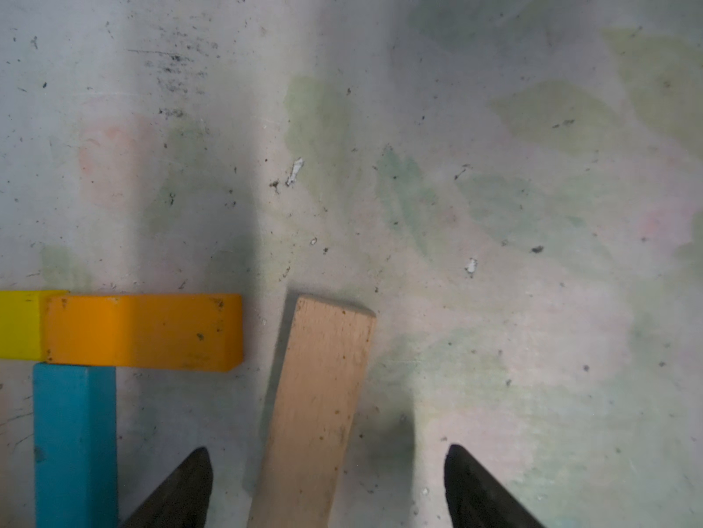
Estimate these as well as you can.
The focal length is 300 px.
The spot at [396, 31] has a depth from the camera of 4.8 inches.
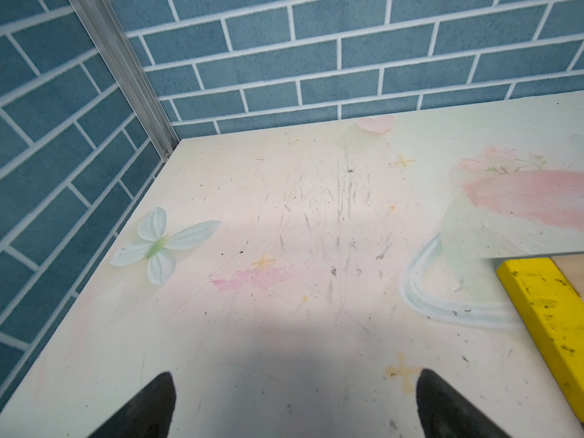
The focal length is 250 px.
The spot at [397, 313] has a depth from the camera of 7.0 inches.
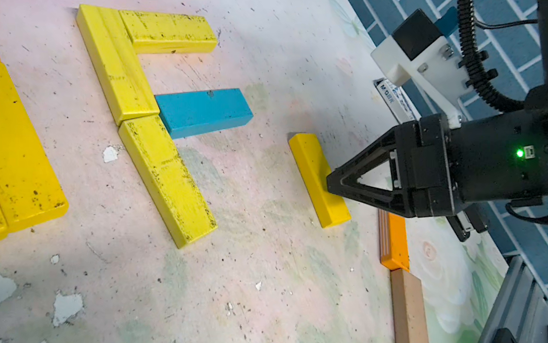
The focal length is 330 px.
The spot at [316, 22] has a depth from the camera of 19.9 inches.
